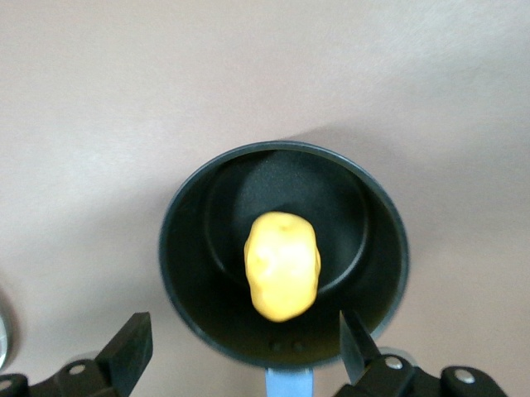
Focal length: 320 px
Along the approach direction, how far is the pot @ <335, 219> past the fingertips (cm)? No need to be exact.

13 cm

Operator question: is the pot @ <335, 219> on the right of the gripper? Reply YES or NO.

YES

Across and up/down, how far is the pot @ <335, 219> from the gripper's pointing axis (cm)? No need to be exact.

7 cm right, then 3 cm up

